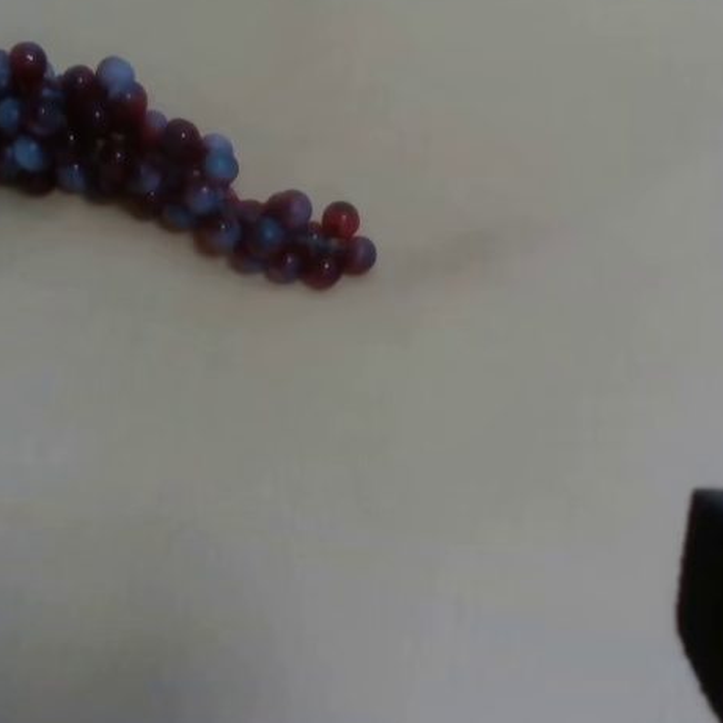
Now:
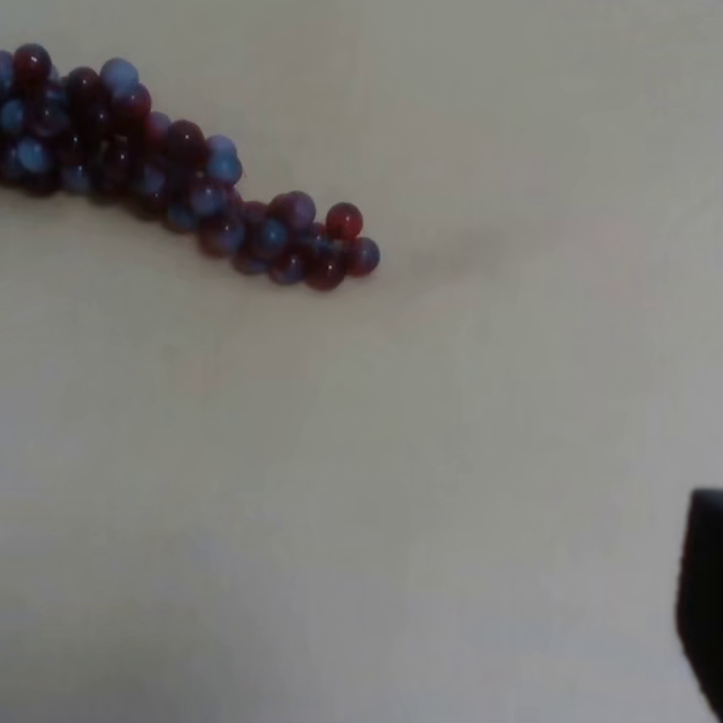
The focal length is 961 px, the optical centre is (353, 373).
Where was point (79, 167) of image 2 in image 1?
[75, 165]
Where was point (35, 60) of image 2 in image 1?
[31, 58]
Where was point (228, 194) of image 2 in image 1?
[224, 192]
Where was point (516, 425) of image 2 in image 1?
[513, 424]
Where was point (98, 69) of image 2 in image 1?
[94, 68]
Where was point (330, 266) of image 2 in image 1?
[327, 265]
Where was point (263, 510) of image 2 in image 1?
[259, 509]
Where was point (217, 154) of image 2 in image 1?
[213, 153]
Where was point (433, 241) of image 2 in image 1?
[430, 239]
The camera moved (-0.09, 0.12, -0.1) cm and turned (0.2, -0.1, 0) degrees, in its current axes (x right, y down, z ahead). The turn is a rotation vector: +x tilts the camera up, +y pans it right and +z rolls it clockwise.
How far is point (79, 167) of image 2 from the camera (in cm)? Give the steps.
Match in image 1: (75, 165)
Lens distortion: small
With the camera's turn undone = (75, 165) rotated by (-0.2, 0.1, 0) degrees = (77, 169)
Parallax in x = 77 − 79 = -2 px, too small to triangulate
Estimated depth ≈ 49.7 cm
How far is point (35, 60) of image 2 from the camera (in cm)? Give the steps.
Match in image 1: (31, 58)
Lens distortion: small
With the camera's turn undone = (31, 58) rotated by (-0.2, 0.1, 0) degrees = (33, 62)
Parallax in x = 33 − 35 = -2 px, too small to triangulate
Estimated depth ≈ 48.6 cm
